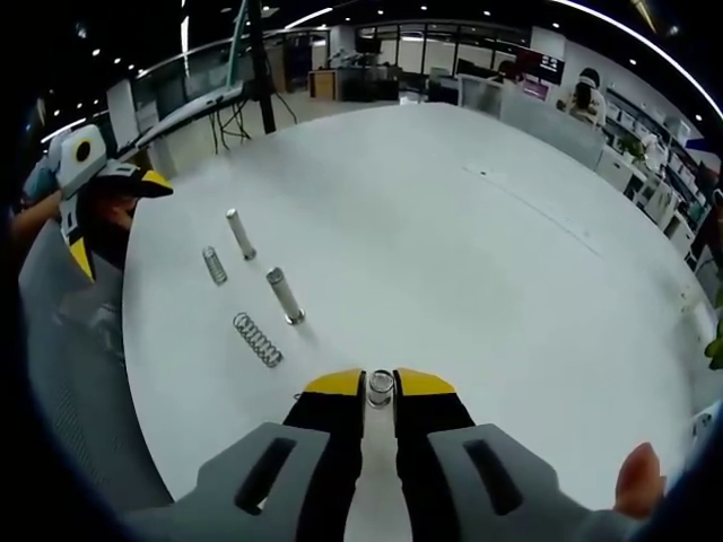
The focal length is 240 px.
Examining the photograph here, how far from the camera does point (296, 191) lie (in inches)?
12.65

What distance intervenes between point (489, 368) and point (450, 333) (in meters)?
0.04

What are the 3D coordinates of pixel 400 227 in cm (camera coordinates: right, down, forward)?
(3.4, -4.5, 26.8)

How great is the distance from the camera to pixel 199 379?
145 mm

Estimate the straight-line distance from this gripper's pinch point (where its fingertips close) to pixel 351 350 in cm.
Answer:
5.1

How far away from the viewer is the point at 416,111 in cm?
69.8

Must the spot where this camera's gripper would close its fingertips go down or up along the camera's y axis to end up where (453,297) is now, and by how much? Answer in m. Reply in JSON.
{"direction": "up", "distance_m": 0.035}

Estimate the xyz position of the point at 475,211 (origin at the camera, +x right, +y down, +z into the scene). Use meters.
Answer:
(0.140, -0.075, 0.296)

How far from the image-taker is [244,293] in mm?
205

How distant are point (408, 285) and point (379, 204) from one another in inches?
5.05

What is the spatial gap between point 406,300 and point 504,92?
1257 mm

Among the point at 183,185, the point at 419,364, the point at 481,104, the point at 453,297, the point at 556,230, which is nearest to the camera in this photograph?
the point at 419,364

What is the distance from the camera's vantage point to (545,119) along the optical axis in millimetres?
681

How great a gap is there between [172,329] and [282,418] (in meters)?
0.15

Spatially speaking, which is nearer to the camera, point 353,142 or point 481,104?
point 353,142

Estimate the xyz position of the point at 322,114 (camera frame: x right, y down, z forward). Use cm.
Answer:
(-76.7, -243.6, 321.5)

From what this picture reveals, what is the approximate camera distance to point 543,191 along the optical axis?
36.5cm

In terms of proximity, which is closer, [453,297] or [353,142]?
[453,297]

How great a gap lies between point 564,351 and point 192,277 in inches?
15.45

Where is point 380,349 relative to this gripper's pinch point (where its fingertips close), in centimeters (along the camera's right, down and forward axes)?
(0.3, 0.0, 4.9)

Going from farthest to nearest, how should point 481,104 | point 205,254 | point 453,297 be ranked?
point 481,104 > point 205,254 > point 453,297

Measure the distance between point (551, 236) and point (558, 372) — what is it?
0.21 metres

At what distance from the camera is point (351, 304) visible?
0.658ft

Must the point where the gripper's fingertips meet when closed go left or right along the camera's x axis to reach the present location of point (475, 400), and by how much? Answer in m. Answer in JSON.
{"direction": "right", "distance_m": 0.072}

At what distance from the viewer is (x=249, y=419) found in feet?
0.43

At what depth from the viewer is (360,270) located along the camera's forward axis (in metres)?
0.23

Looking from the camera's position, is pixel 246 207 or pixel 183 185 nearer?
pixel 246 207
